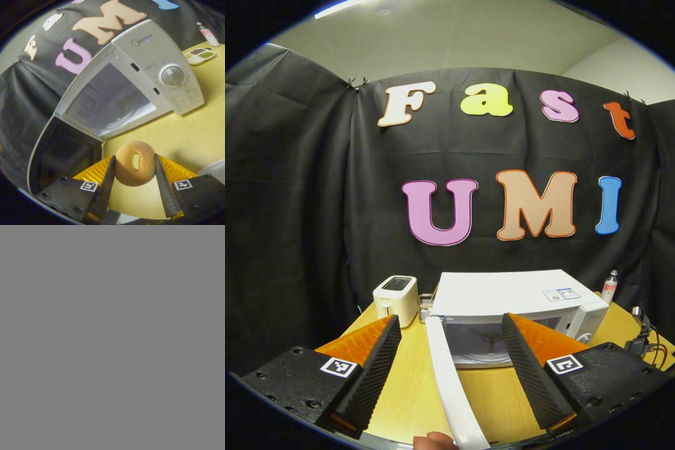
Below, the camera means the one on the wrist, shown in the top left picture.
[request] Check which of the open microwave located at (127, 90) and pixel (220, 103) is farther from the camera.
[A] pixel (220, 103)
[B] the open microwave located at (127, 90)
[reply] B
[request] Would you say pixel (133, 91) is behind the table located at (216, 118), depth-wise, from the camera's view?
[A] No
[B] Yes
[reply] B
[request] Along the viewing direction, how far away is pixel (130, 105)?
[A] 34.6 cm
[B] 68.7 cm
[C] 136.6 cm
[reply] A
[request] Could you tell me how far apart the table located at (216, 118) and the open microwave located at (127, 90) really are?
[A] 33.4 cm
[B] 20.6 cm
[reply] A
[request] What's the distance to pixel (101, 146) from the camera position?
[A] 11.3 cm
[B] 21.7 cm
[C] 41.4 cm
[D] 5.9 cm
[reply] C
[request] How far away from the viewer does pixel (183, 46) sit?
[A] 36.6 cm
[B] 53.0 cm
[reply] A
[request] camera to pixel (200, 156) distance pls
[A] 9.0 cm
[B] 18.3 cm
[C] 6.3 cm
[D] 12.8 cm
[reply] D
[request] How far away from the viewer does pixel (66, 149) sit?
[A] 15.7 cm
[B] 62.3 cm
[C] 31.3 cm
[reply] C
